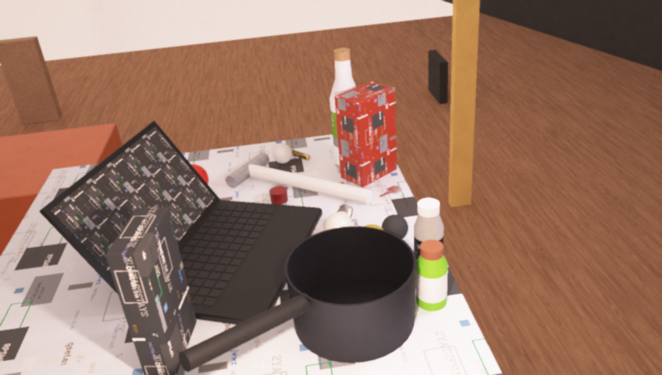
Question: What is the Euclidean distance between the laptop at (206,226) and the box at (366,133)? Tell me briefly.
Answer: A string stretched from the laptop at (206,226) to the box at (366,133) would measure 32.9 cm.

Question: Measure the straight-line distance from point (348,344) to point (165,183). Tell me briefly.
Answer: Straight-line distance, point (348,344) to point (165,183): 46.1 cm.

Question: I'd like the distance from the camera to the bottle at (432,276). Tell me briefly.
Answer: Measured from the camera, the bottle at (432,276) is 79.4 cm away.

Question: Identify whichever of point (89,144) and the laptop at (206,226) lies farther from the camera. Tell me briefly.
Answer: For point (89,144) versus the laptop at (206,226), the deeper object is point (89,144).

